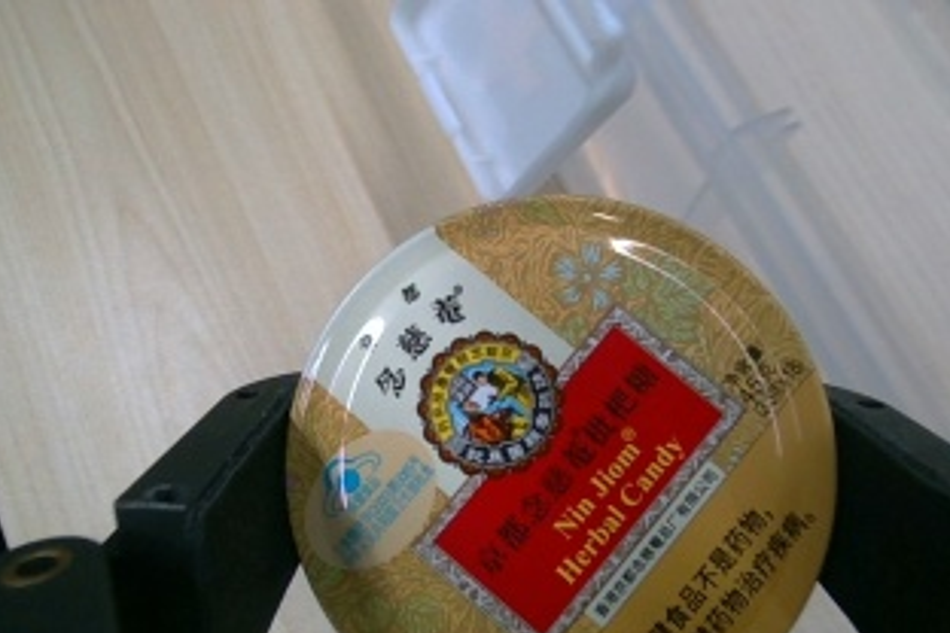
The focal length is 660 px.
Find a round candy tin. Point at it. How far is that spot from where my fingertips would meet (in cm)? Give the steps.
Where the fingertips would meet: pixel (532, 403), depth ~ 11.2 cm
Round candy tin: pixel (564, 448), depth ~ 7.2 cm
Ahead = object depth - fingertip depth = 7.2 - 11.2 = -4.0 cm
Right of the fingertips ~ 0.0 cm
Down from the fingertips ~ 0.3 cm
Straight-line distance = sqrt(ahead**2 + right**2 + down**2) = sqrt((-4.0)**2 + 0.0**2 + 0.3**2) = 4.0 cm
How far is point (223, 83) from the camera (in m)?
0.239
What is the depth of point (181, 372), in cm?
21.5
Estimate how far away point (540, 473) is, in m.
0.072
